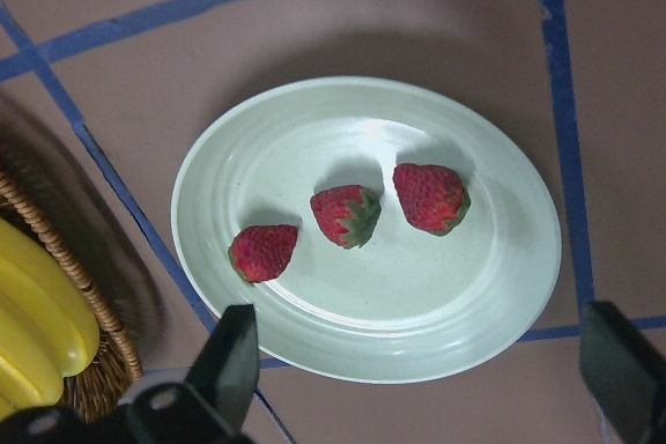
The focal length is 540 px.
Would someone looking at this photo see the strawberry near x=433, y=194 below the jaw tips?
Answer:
No.
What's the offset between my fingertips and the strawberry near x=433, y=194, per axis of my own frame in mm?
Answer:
Go 11mm right, 15mm up and 90mm forward.
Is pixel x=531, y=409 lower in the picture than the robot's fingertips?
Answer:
Yes.
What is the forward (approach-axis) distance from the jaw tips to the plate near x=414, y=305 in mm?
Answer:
Roughly 145mm.
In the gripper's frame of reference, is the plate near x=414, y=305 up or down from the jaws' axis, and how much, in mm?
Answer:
It's 64mm down.
